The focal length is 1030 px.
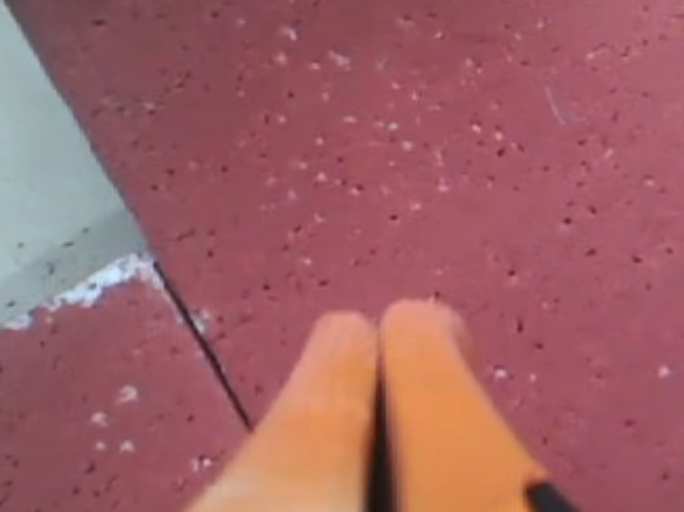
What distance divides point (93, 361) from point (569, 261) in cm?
9.3

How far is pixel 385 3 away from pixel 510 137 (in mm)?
35

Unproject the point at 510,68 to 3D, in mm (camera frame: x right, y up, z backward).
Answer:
(32, 36, -193)

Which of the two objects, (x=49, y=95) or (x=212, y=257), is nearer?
(x=212, y=257)

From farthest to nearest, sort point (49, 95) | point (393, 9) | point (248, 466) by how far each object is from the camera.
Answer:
point (49, 95)
point (393, 9)
point (248, 466)

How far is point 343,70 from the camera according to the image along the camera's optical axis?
0.196m

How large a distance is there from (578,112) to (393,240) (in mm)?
43

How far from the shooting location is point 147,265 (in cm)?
20.5

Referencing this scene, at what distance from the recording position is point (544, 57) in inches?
7.59

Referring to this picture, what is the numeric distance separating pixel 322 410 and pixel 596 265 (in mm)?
114

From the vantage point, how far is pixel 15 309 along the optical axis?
0.257m

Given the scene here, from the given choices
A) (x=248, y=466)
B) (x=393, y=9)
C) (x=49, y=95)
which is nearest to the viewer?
(x=248, y=466)

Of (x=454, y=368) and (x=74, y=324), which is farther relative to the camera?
(x=74, y=324)

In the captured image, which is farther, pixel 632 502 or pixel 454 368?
pixel 632 502

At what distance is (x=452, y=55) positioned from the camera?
19.4 cm

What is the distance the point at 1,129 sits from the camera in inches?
10.06

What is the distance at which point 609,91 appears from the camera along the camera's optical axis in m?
0.193

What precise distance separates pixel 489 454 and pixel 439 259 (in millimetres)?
111

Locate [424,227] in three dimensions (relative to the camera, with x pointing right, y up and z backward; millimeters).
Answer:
(16, 5, -197)

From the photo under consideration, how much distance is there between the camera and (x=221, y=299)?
0.201 metres

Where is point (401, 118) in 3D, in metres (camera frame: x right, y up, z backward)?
(0.011, 0.026, -0.196)

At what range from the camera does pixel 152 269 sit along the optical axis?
8.06 inches
